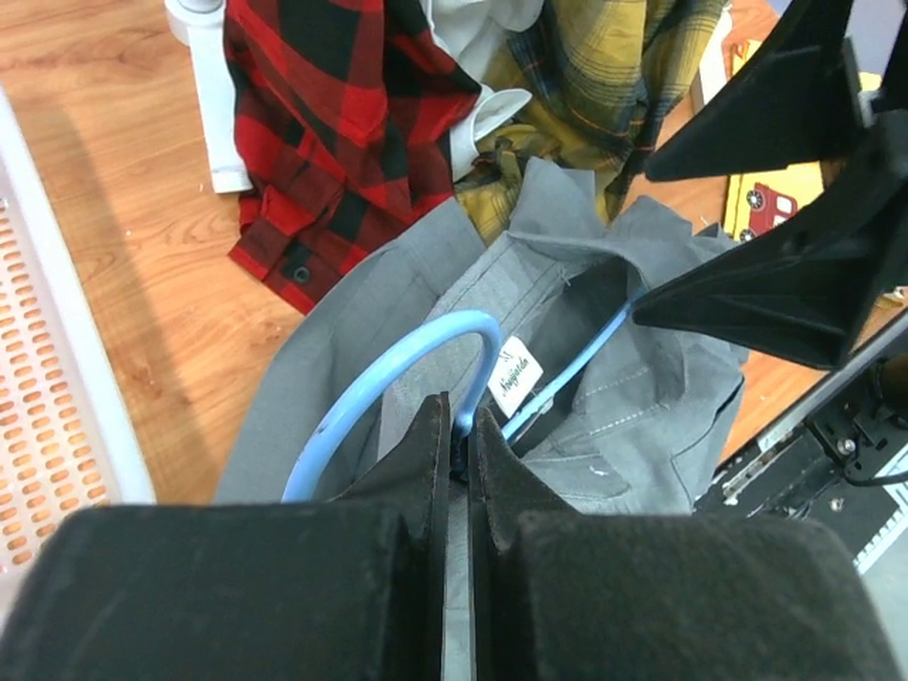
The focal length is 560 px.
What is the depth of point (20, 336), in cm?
37.1
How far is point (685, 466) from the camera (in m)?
0.306
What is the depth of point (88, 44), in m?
0.458
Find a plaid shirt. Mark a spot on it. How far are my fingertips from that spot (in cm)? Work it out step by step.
Where the fingertips would meet: pixel (460, 414), depth: about 14.9 cm
Plaid shirt: pixel (351, 98), depth: about 28.6 cm
Ahead = object depth - fingertip depth = 28.6 - 14.9 = 13.7 cm
Right of the fingertips: about -5.7 cm
Down from the fingertips: about -14.7 cm
Straight-line distance = sqrt(ahead^2 + right^2 + down^2) = sqrt(13.7^2 + (-5.7)^2 + (-14.7)^2) = 20.9 cm
